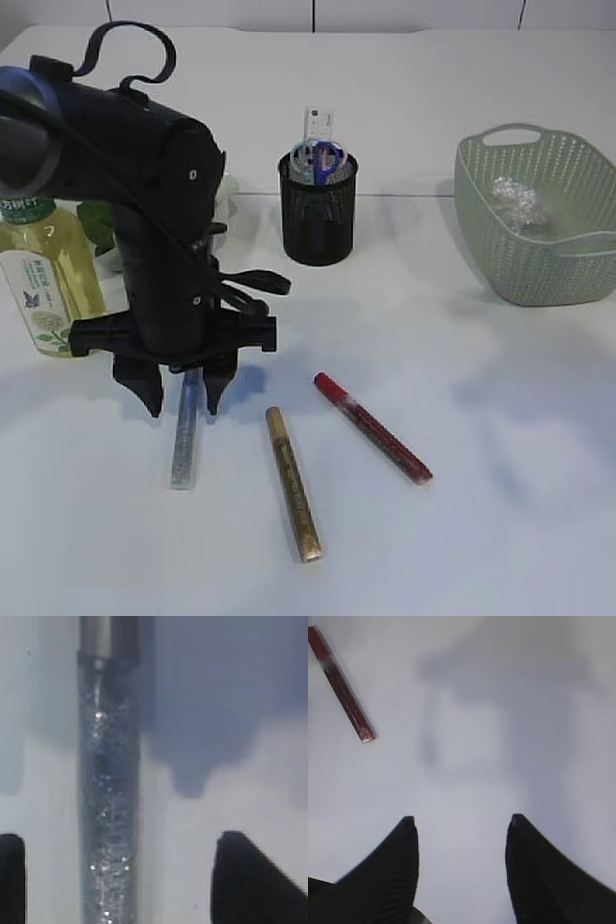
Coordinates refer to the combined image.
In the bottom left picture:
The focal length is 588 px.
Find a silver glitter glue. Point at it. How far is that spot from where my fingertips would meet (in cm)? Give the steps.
Where the fingertips would meet: pixel (118, 874), depth: about 12.0 cm
Silver glitter glue: pixel (110, 809), depth: about 14.3 cm
Ahead = object depth - fingertip depth = 14.3 - 12.0 = 2.3 cm
Right of the fingertips: about -0.2 cm
Down from the fingertips: about -1.0 cm
Distance = sqrt(ahead^2 + right^2 + down^2) = sqrt(2.3^2 + (-0.2)^2 + (-1.0)^2) = 2.5 cm
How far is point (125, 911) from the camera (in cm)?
15.4
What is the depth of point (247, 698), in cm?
13.8
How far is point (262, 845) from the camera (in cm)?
15.1
